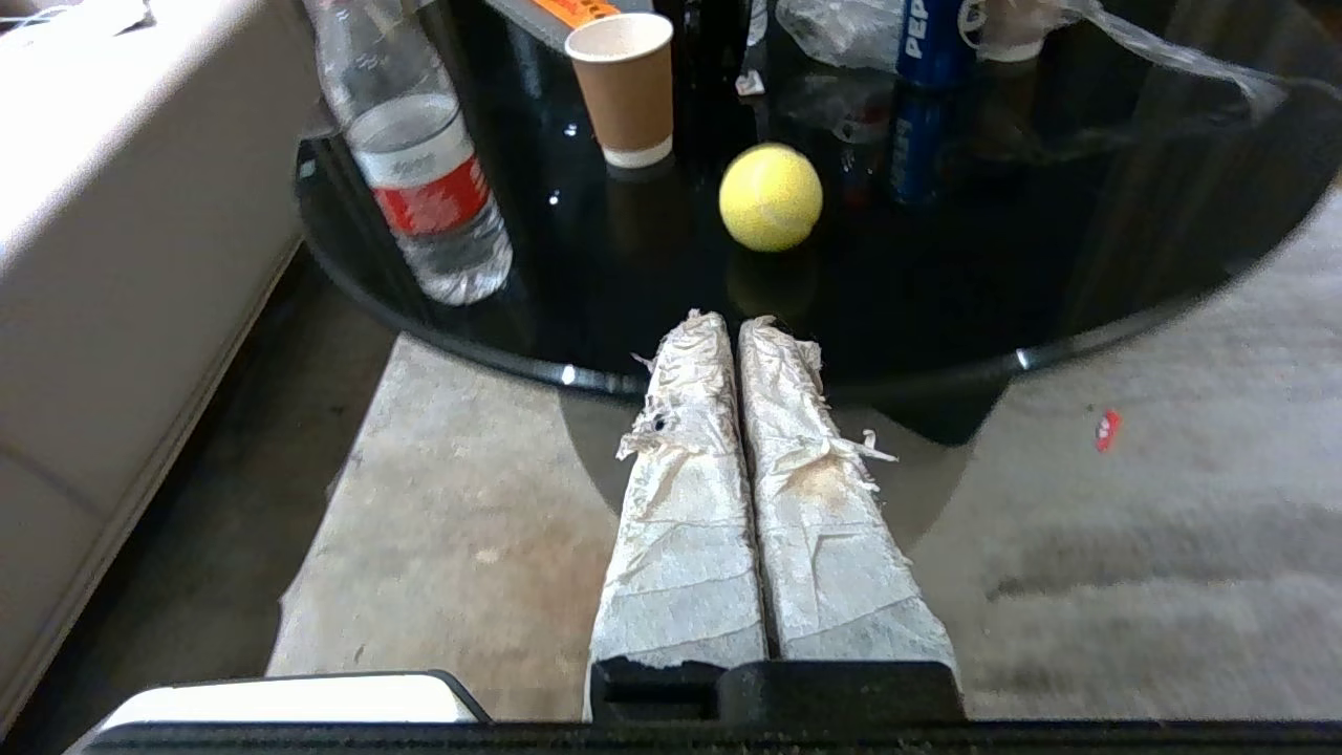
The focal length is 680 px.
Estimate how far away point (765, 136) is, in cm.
55.6
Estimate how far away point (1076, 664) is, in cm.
65.7
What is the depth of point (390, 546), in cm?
84.4
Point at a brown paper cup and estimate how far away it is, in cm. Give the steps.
Position in the image: (626, 89)
Edges: (581, 90), (672, 90)
Span in pixels = 672 - 581 = 91 px
Actual span ≈ 6.9 cm
Depth = focal length * actual span / span in pixels = 680 * 6.9 / 91 = 51.6 cm
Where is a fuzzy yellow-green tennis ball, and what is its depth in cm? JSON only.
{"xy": [771, 198], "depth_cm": 41.4}
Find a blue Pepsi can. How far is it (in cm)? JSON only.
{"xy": [929, 42], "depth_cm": 54.3}
